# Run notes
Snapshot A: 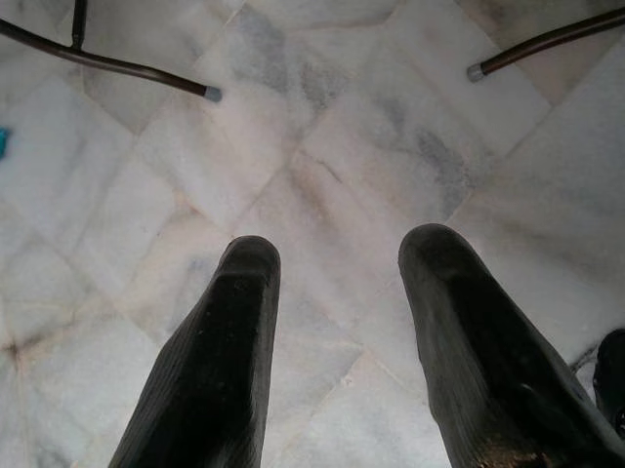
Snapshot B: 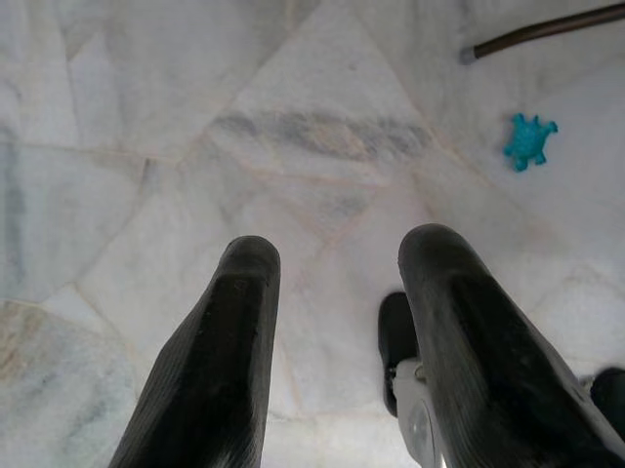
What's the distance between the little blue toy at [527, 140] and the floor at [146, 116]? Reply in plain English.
About 25.8 inches, straight-line.
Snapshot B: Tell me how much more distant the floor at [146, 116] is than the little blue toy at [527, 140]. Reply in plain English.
Roughly 4.5 inches.
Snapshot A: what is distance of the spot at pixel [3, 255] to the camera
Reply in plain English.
Around 32.7 inches.
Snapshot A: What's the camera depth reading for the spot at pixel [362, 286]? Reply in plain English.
That's 25.7 inches.
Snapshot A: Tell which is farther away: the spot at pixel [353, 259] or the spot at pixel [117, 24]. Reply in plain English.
The spot at pixel [117, 24] is farther.
